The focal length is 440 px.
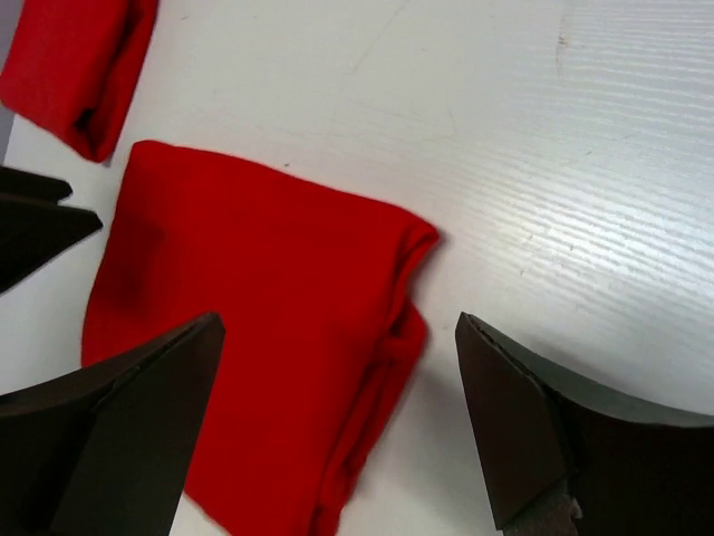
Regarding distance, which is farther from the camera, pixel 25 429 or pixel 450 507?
pixel 450 507

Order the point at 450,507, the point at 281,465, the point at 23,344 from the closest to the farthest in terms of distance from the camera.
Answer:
1. the point at 450,507
2. the point at 281,465
3. the point at 23,344

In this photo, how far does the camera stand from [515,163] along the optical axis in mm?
211

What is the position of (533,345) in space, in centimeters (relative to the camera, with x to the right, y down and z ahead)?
(8.2, 3.3, 20.2)

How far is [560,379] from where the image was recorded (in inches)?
3.52

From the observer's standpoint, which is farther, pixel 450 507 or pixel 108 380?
pixel 450 507

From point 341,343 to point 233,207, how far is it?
12.4 centimetres

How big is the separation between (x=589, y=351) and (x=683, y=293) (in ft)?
0.139

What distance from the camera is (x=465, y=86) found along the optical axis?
0.748ft

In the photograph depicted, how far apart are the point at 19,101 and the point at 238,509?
50.6 centimetres

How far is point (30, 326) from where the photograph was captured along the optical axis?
1.651 ft

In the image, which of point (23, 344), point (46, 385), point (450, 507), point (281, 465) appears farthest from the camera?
point (23, 344)

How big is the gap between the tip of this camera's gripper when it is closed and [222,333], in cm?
4.1

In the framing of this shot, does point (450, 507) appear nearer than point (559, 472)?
No

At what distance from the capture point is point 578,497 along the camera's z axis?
0.229ft

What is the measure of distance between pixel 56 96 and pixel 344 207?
1.144ft

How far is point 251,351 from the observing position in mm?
274

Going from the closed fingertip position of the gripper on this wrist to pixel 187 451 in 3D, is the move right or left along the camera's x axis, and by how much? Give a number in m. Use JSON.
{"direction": "left", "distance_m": 0.040}

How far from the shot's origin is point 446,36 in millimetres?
236

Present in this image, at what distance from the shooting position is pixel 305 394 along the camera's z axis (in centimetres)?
24.6

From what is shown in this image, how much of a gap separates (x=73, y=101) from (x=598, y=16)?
41.6 centimetres

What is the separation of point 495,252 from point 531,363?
123 mm

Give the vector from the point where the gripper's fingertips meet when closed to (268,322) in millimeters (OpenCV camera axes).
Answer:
(-48, 12, 119)

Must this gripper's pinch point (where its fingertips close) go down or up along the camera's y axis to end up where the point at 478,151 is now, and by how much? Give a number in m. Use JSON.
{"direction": "up", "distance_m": 0.079}

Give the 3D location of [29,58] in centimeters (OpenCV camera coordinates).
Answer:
(-35.8, -23.5, 47.2)

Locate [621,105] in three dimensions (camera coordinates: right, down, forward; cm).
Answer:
(11.5, -7.4, 18.8)

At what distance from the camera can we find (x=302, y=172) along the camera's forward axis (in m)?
0.286
